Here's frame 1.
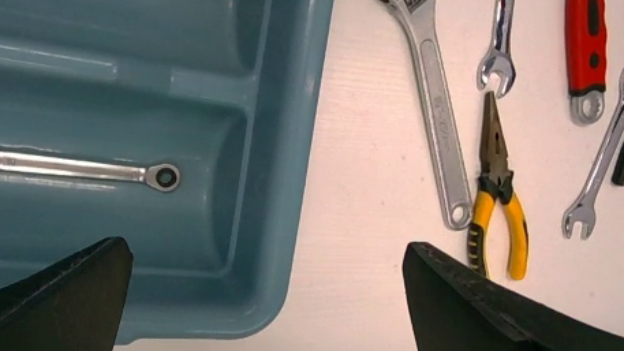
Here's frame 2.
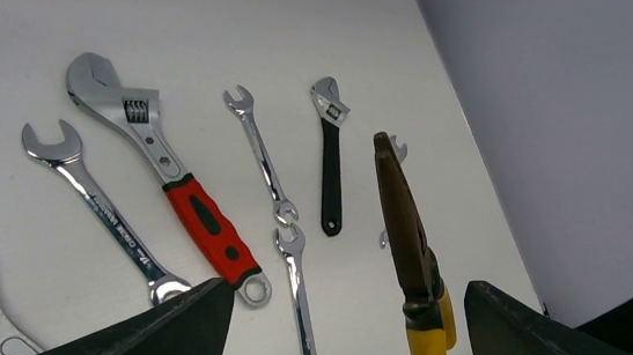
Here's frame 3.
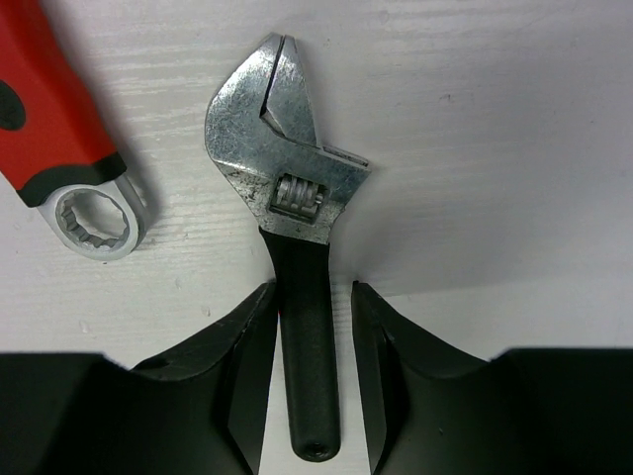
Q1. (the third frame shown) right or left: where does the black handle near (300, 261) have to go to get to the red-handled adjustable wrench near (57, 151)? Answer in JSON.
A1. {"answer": "left"}

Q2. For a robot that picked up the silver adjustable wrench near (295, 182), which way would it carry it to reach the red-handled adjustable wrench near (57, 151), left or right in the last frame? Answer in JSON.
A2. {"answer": "left"}

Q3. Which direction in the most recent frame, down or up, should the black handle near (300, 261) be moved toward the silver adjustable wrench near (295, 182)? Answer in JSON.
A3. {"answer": "up"}

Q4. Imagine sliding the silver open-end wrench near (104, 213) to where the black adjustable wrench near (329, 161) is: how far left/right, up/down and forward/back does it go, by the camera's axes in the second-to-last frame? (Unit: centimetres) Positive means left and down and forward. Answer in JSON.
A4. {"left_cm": -16.3, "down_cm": -6.5, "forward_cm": 15.1}

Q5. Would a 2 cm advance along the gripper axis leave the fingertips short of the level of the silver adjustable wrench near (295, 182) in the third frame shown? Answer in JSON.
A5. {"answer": false}

